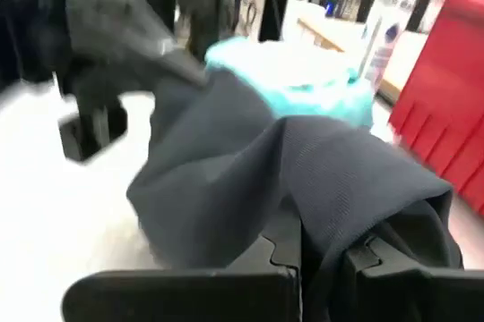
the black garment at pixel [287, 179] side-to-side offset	left 0.3 inches
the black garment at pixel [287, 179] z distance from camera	3.8 inches
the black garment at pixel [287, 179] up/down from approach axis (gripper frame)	up 0.7 inches
